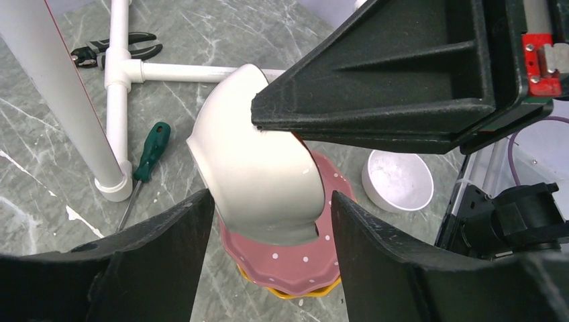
What's the range from the camera to the point at column 263, row 269 (cm)? Just the number.
Answer: 34.1
Distance from camera: which is greater, the point at column 96, row 80 or the point at column 48, row 212?
Answer: point at column 96, row 80
Which one is more distant from the lens: the point at column 339, row 45 or the point at column 248, row 285?
Answer: point at column 248, row 285
what depth is the point at column 535, row 96 at
Use cm. Just the number.
Answer: 8.0
Straight-line distance, the point at column 96, row 80 to the point at column 48, row 212 (cm)? Just the number.
Answer: 20.5
Is the point at column 392, row 115 out past 20 centimeters from the camera? Write 1 for yes and 0 for no.
Answer: 0
